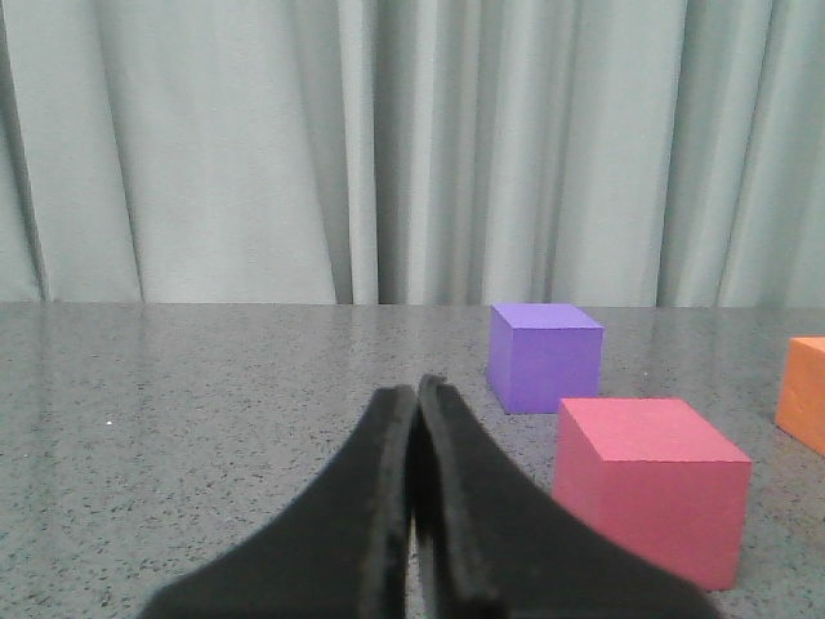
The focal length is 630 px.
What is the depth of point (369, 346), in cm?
54.5
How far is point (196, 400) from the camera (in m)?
0.426
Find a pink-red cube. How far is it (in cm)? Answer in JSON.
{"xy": [651, 488], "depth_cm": 24.7}
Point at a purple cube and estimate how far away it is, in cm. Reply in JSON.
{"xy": [544, 357], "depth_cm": 41.1}
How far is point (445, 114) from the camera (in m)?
0.647
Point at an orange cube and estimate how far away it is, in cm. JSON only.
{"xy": [806, 391], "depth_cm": 38.9}
